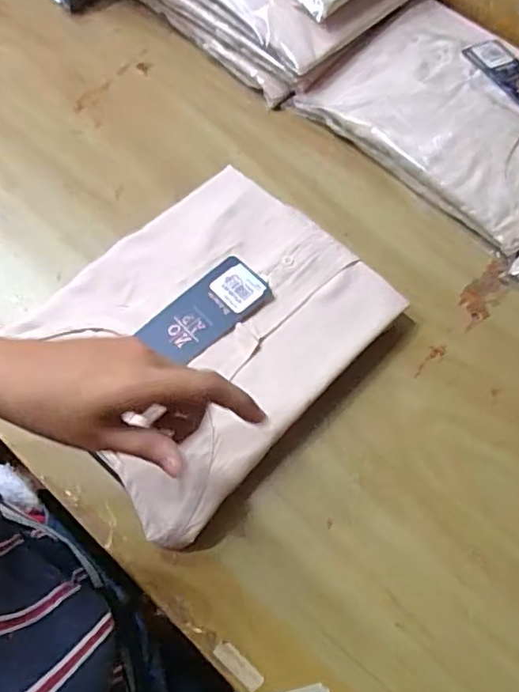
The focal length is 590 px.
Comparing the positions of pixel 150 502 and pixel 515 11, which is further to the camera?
pixel 515 11

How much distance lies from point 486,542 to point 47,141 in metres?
0.53

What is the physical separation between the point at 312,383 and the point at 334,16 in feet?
1.19

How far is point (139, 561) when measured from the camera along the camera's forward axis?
0.41 m

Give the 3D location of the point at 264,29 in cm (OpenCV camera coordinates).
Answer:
(0.7, -28.1, 56.9)

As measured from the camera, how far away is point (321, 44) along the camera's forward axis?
0.58 meters

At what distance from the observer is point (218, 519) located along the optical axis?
15.92 inches

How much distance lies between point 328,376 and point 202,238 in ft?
0.52

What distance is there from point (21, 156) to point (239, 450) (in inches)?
14.57

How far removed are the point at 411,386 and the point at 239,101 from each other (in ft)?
1.14

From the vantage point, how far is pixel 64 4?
68.8 cm

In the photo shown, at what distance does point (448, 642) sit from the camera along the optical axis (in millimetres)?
371

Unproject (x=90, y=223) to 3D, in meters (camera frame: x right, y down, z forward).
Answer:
(-0.147, -0.102, 0.541)

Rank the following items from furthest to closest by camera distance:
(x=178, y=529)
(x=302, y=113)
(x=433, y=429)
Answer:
(x=302, y=113) > (x=433, y=429) > (x=178, y=529)

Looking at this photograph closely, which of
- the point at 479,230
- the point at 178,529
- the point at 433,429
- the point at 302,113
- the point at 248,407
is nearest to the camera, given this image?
the point at 248,407

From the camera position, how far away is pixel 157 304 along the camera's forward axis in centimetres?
47.7

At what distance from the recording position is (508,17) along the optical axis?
2.024 feet

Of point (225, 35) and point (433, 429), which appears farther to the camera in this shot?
point (225, 35)

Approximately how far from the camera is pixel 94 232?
536 mm

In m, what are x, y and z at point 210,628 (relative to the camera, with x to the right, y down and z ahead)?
(-0.032, 0.194, 0.382)

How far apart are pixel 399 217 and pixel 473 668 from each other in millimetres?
375

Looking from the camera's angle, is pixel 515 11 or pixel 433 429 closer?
pixel 433 429

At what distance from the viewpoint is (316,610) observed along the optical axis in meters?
0.39
